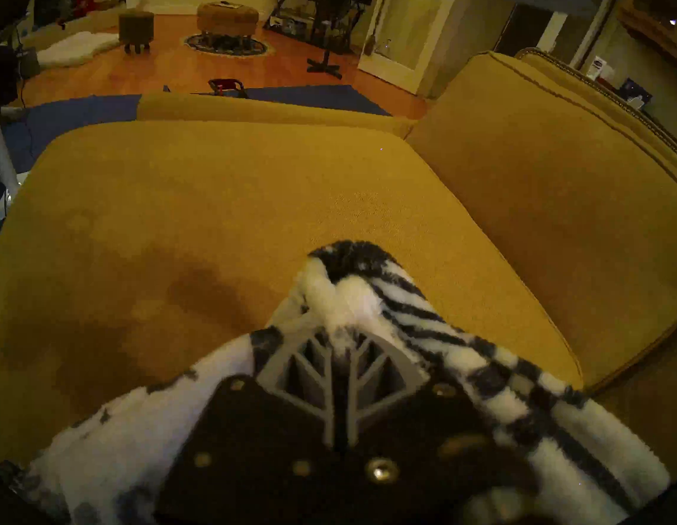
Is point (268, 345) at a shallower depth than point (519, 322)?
Yep.
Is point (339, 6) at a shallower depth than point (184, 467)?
Nope.
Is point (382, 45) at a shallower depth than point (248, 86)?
Nope.
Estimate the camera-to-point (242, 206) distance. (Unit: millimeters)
325 millimetres.
